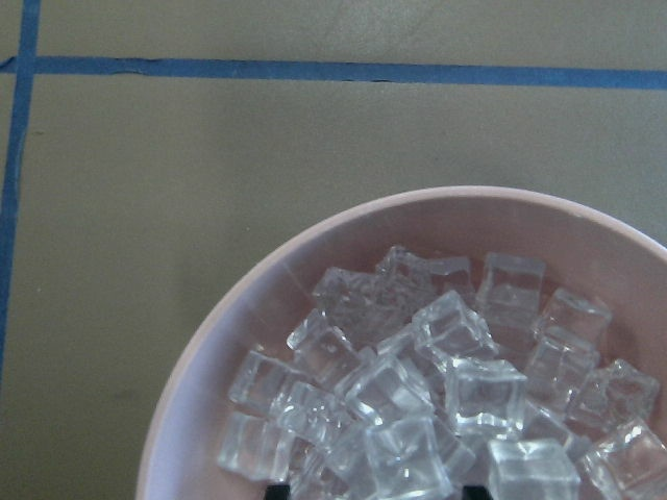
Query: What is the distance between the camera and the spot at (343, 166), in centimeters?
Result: About 25.3 centimeters.
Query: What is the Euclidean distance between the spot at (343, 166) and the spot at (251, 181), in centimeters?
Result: They're about 4.9 centimeters apart.
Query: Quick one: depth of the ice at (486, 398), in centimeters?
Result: About 17.5 centimeters.
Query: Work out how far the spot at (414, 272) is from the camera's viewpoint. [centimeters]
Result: Approximately 20.0 centimeters.
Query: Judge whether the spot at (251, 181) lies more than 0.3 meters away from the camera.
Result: No
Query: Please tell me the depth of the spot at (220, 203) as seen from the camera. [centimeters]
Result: Approximately 25.3 centimeters.
